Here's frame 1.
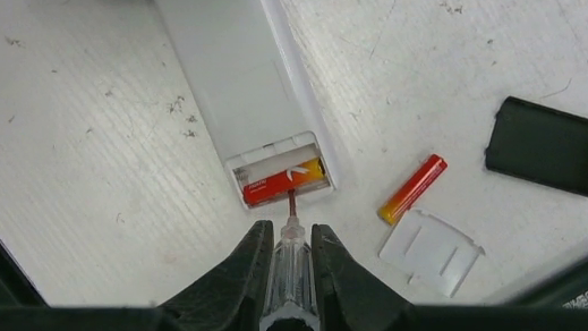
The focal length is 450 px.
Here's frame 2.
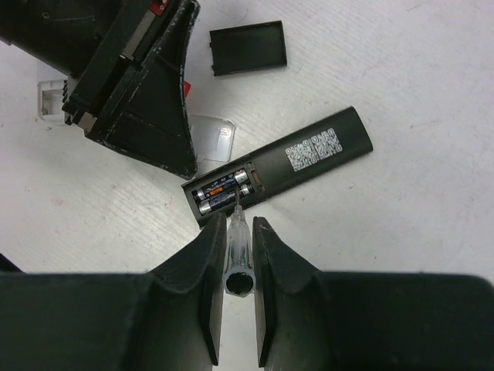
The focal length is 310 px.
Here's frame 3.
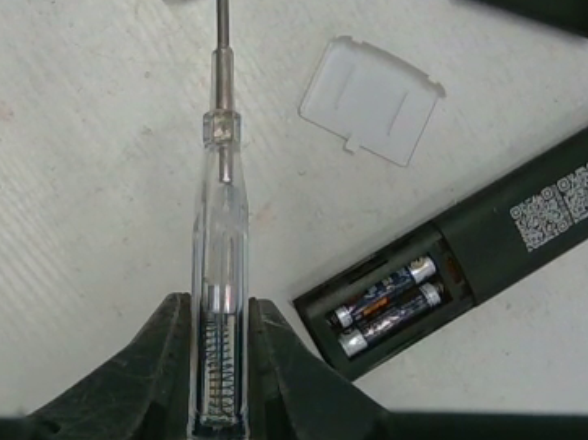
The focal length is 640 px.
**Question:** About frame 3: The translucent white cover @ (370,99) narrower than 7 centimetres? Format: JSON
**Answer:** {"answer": true}

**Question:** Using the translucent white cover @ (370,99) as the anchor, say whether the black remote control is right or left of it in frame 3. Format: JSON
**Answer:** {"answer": "right"}

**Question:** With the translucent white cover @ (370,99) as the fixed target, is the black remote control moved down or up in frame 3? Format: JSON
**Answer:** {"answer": "up"}

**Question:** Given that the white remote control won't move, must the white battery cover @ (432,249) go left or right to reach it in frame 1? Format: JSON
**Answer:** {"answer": "left"}

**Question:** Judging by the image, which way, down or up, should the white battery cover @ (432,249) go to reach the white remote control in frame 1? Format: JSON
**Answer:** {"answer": "up"}

